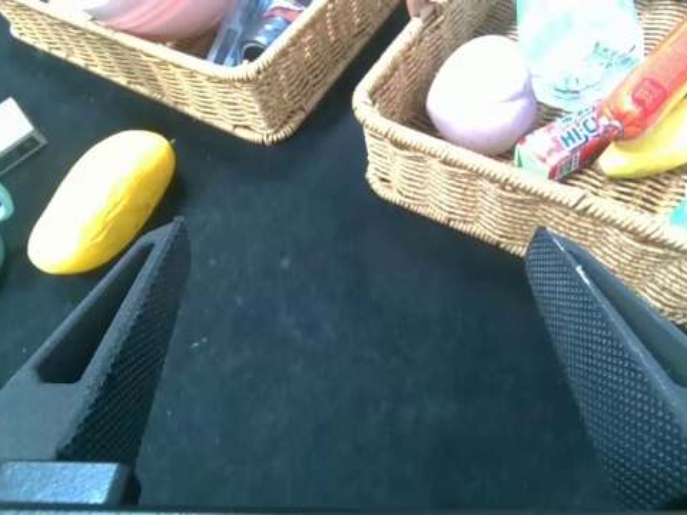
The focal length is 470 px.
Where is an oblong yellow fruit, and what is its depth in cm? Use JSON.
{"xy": [105, 200], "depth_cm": 30.2}
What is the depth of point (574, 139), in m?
0.263
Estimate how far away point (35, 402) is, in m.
0.074
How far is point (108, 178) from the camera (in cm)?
30.6
